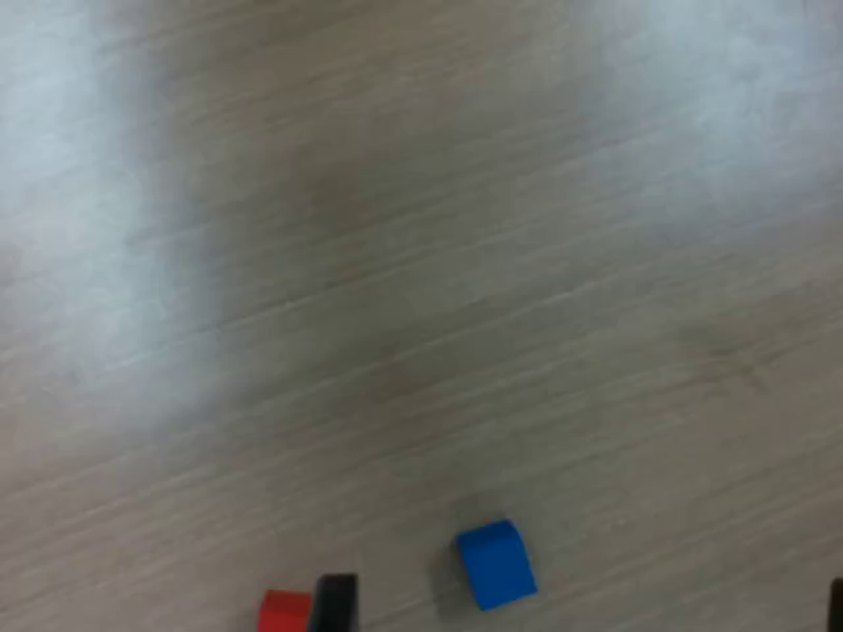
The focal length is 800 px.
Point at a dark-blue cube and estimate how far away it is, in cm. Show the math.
Position in the image: (493, 552)
Edges: (484, 527), (509, 600)
Size in the image = sqrt((509 - 484)^2 + (600 - 527)^2) = 77 px
Actual size: about 3.1 cm
Distance from the camera = focal length * actual size / size in the image = 800 * 3.1 / 77 = 32.2 cm
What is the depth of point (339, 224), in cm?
35.1
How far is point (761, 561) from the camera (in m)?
0.364
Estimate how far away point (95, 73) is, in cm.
34.4
